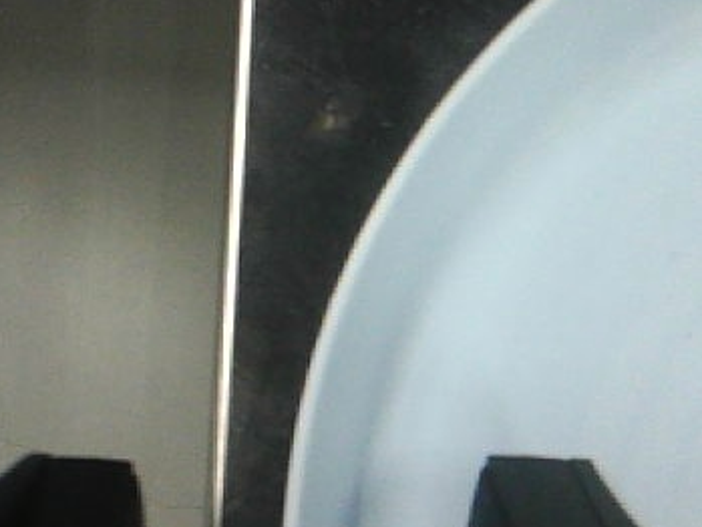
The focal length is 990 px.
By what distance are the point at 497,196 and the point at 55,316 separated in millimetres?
822

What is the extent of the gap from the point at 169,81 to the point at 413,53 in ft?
2.72

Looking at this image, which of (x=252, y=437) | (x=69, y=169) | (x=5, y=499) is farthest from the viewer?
(x=69, y=169)

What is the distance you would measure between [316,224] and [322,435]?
3.6cm

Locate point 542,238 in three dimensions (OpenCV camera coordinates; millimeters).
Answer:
(30, -4, 158)

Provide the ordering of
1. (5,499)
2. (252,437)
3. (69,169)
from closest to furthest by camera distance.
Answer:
(5,499) < (252,437) < (69,169)

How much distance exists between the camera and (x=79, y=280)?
92.6cm

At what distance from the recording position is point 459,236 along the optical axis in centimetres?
15.4

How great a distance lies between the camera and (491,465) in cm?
11.4

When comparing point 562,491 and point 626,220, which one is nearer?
point 562,491

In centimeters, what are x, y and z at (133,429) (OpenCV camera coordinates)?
(-20.0, 15.3, 90.2)

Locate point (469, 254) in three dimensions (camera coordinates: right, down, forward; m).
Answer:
(0.018, -0.001, 0.155)

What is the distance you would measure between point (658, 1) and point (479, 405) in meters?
0.07

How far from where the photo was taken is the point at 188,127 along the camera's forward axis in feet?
3.12

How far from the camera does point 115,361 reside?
913mm

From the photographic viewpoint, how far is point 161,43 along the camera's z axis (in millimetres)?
964

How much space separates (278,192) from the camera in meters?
0.16

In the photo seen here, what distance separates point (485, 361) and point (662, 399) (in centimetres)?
2.8

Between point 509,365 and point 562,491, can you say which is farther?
point 509,365

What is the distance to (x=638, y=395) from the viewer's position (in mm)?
156

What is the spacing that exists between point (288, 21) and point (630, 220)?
6.3cm

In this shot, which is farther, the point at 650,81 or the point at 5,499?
the point at 650,81

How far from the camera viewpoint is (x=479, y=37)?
16.3 centimetres
